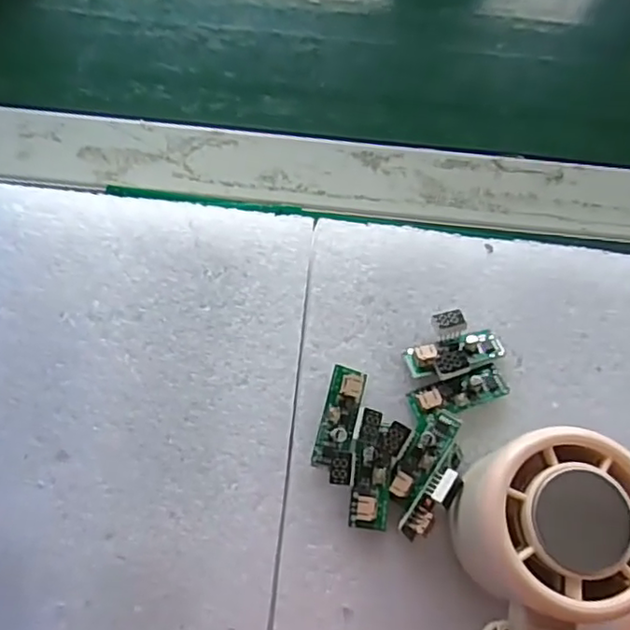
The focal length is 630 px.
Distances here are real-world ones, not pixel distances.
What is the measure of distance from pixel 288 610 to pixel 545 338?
0.147 metres

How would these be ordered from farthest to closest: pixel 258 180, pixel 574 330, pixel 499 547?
pixel 258 180, pixel 574 330, pixel 499 547

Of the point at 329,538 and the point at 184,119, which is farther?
the point at 184,119

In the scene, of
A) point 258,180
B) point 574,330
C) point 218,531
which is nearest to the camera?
point 218,531

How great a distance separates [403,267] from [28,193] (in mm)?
164

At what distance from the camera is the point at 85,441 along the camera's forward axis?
9.48 inches

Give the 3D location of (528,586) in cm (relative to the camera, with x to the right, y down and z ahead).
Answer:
(6.2, 7.8, 18.2)

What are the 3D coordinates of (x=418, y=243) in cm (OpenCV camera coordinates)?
(4.4, -3.1, 26.8)

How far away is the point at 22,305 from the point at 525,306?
20.8 centimetres

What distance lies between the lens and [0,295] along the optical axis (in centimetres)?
25.5

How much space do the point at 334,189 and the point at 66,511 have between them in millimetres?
187

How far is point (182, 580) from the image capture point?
0.228 metres

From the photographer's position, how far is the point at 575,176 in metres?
0.321

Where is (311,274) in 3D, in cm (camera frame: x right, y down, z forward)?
(-0.2, -1.7, 26.1)

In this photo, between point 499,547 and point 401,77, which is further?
point 401,77

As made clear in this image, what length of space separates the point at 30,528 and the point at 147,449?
1.96 inches

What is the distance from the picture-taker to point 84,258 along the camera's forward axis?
0.261 m

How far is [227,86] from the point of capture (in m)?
0.334

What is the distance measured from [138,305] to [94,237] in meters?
0.036

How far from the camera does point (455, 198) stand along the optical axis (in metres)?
0.314

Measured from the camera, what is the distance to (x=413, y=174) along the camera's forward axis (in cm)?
31.5

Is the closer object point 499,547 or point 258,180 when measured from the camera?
point 499,547

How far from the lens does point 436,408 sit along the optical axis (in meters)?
0.241
